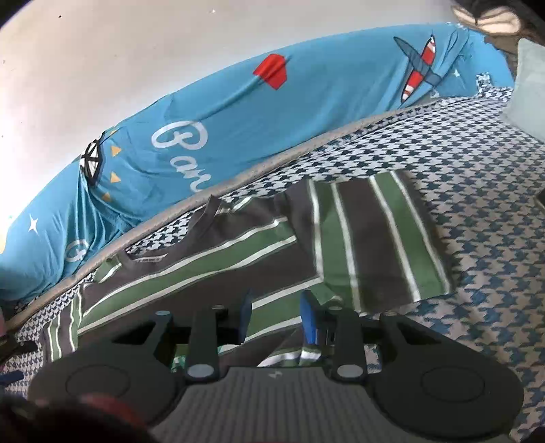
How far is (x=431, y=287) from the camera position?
0.186 meters

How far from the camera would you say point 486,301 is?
15.5cm

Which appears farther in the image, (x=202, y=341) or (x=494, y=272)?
(x=494, y=272)

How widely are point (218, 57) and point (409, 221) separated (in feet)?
1.363

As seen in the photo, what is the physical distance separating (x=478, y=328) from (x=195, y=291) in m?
0.267

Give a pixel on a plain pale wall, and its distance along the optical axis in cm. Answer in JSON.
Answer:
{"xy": [136, 51], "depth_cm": 31.4}

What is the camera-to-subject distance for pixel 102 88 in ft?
1.079

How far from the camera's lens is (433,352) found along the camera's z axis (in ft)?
0.187

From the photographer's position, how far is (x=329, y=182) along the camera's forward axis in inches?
11.97

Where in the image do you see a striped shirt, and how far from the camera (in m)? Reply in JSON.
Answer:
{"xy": [358, 239], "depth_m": 0.236}

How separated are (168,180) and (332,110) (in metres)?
0.291

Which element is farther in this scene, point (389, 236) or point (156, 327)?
point (389, 236)

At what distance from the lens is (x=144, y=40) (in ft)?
1.004

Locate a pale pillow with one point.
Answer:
(528, 92)

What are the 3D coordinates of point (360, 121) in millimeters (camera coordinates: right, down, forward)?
(146, -202, 394)

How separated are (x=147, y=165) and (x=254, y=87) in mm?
206

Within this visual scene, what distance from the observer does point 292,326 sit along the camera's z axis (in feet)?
0.650

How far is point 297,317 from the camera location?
0.201 meters

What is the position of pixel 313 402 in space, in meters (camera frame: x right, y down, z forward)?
(0.008, 0.036, 0.047)

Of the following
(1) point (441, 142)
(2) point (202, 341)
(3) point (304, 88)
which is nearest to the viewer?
(2) point (202, 341)
